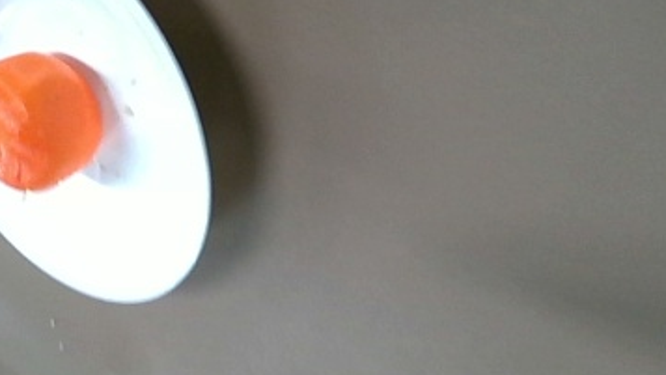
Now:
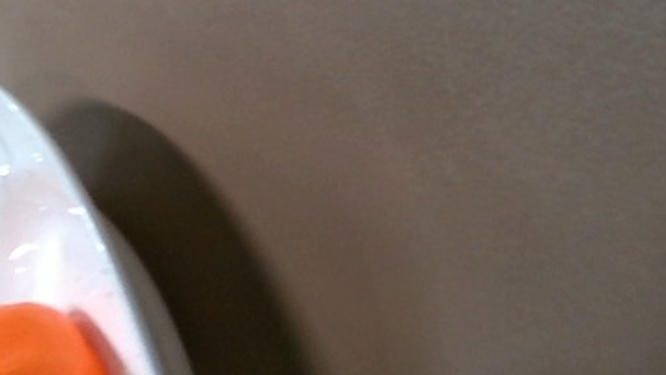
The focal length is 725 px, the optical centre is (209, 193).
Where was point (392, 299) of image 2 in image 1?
out of view
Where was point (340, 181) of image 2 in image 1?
out of view
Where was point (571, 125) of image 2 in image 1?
out of view
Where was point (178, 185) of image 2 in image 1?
out of view
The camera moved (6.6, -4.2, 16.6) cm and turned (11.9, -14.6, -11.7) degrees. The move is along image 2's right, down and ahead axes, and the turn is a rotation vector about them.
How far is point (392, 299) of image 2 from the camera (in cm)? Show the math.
Same point in image 1: out of view, so can't triangulate
Depth by eye ≈ 13.2 cm
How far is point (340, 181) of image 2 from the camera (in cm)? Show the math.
Same point in image 1: out of view, so can't triangulate
Depth by eye ≈ 13.8 cm
